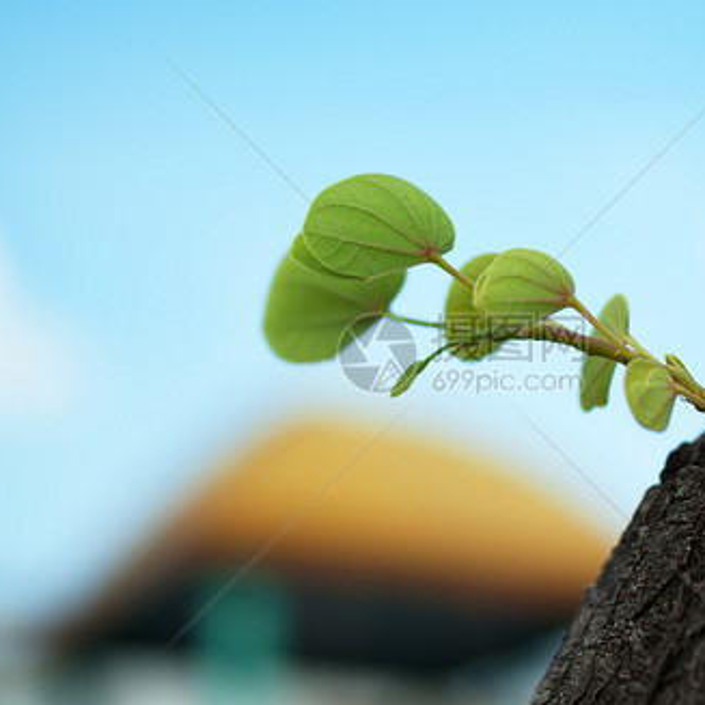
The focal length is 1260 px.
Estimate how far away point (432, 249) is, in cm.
27.2
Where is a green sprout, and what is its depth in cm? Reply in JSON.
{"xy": [475, 305], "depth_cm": 25.0}
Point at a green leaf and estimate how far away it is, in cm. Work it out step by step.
Pixel: (376, 227)
Endpoints: (302, 227), (451, 225)
Size in the image = sqrt((451 - 302)^2 + (227 - 225)^2) = 149 px
Real size: about 3.1 cm
Depth = focal length * real size / size in the image = 1260 * 3.1 / 149 = 26.2 cm
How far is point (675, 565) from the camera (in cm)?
26.4
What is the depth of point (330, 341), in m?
0.311
